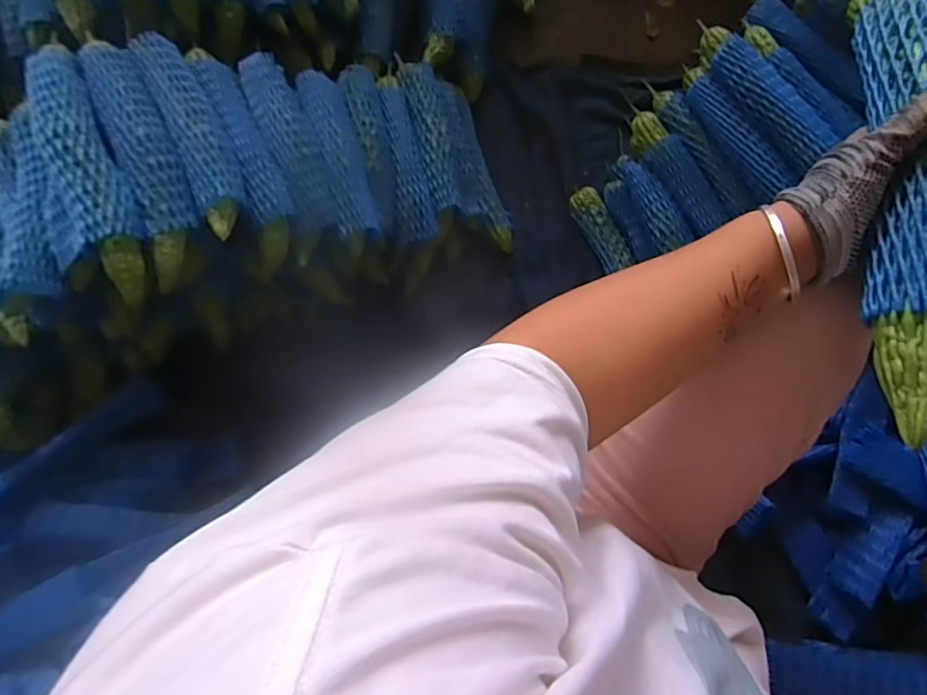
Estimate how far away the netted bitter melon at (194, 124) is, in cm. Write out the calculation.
Endpoints: (147, 33), (233, 232)
Physical size ≈ 24.3 cm
Size in pixels = √((233 - 147)² + (232 - 33)²) = 217 px
Focal length ≈ 570 px
Depth = focal length × physical size / size in pixels = 570 × 24.3 / 217 = 63.8 cm
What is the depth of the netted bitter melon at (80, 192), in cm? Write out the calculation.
Endpoints: (33, 53), (137, 305)
Physical size ≈ 27.7 cm
Size in pixels = √((137 - 33)² + (305 - 53)²) = 273 px
Depth = focal length × physical size / size in pixels = 570 × 27.7 / 273 = 57.8 cm
